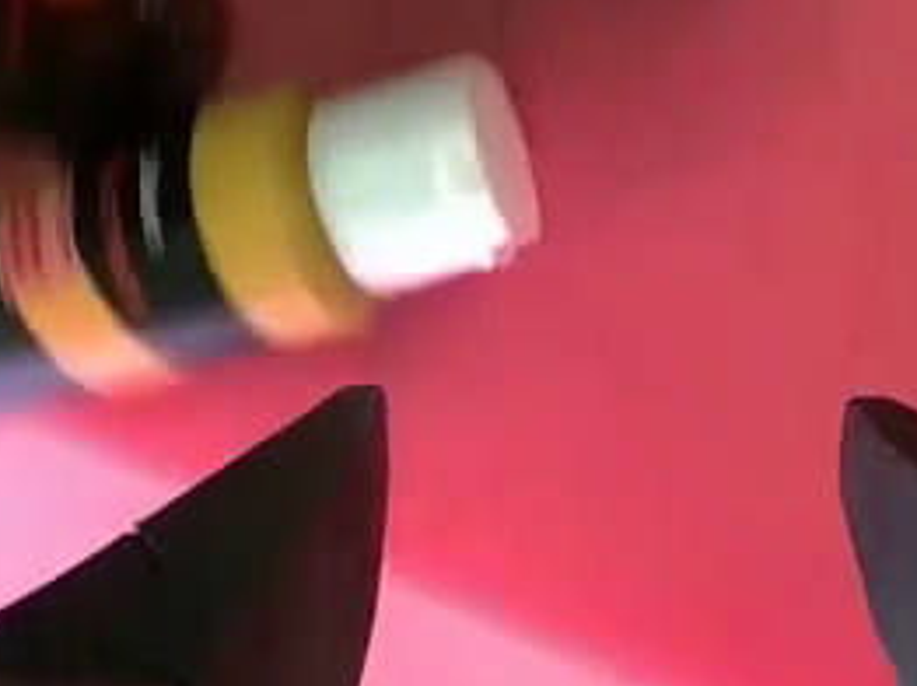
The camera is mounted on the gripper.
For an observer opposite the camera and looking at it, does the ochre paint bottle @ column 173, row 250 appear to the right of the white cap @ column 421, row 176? Yes
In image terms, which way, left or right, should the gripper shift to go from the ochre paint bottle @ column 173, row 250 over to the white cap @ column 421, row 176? Right
